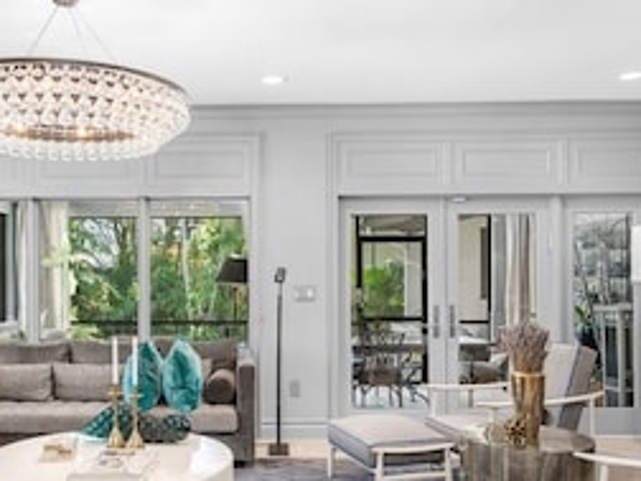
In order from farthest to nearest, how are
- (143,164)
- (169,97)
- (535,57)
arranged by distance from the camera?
(143,164) → (535,57) → (169,97)

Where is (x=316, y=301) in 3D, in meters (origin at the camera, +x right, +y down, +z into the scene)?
(-0.05, 0.51, 6.12)

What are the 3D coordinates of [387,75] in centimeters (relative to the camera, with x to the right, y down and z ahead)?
(43, -108, 534)

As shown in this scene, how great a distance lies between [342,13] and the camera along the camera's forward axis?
4135 mm

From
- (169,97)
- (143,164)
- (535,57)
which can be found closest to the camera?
(169,97)

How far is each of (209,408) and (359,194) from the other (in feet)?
7.16

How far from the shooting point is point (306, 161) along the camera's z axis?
617 cm

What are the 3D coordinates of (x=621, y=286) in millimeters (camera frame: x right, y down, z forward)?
(2407, 403, 6464)

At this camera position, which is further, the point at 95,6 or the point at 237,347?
the point at 237,347

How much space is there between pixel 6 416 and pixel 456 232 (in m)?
3.73

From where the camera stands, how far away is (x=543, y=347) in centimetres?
357

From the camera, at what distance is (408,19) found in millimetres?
4271

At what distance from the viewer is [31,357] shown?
17.7ft

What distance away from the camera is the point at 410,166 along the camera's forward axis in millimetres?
6269

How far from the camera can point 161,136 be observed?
3630 millimetres

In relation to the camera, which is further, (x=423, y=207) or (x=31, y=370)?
(x=423, y=207)

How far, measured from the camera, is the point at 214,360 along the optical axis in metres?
5.46

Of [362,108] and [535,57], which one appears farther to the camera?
[362,108]

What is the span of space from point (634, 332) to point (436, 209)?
1870 mm

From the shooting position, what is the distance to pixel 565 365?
4.45 m

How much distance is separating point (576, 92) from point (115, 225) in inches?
144

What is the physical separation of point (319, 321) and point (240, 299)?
661mm

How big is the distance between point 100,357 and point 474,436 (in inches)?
118
